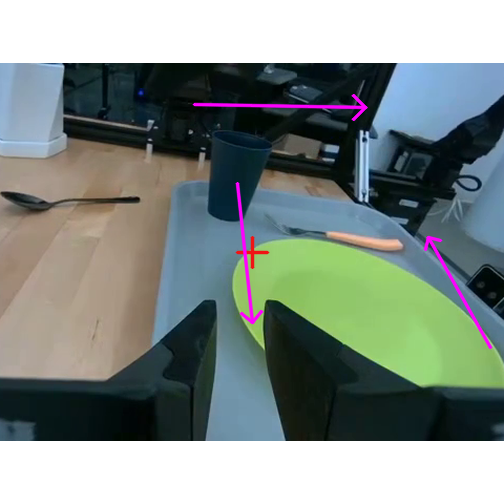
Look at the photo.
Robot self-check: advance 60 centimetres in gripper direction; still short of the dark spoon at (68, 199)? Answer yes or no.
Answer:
No.
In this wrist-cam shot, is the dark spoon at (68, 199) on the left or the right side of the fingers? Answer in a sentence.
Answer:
To reach the dark spoon at (68, 199), the hand has to go left.
